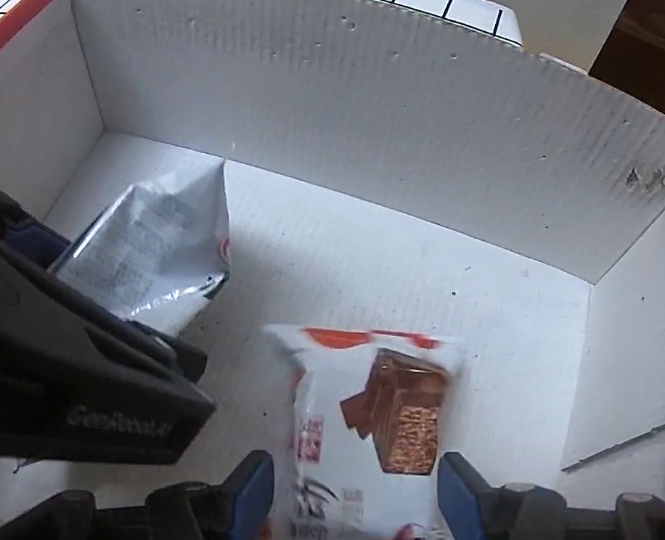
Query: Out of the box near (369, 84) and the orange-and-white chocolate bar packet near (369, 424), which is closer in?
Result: orange-and-white chocolate bar packet
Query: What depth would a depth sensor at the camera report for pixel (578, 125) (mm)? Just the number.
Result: 184
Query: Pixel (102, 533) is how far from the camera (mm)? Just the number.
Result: 79
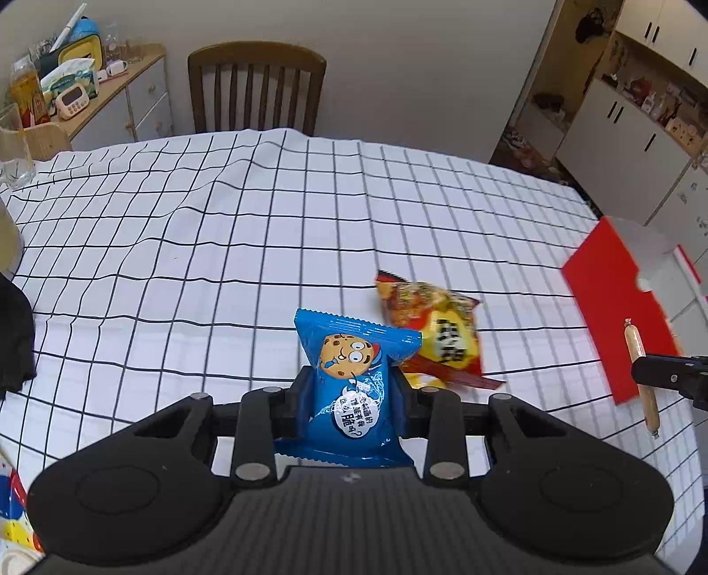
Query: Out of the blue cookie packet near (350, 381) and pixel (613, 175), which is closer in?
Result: blue cookie packet near (350, 381)
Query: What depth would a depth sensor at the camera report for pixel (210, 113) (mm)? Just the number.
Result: 930
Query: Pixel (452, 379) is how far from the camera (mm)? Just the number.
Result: 239
